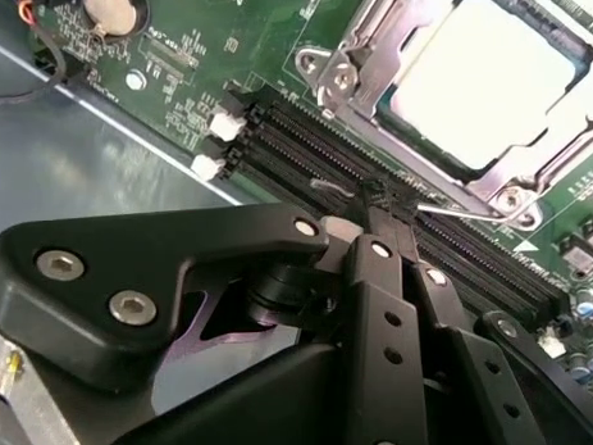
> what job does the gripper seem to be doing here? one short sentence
It seems to be working the metal lever on the CPU socket.
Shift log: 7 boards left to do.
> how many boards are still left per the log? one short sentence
There are 7 boards left to do.
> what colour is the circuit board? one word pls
Green
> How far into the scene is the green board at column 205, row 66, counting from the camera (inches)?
roughly 7.3 in
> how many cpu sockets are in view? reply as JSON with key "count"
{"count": 1}
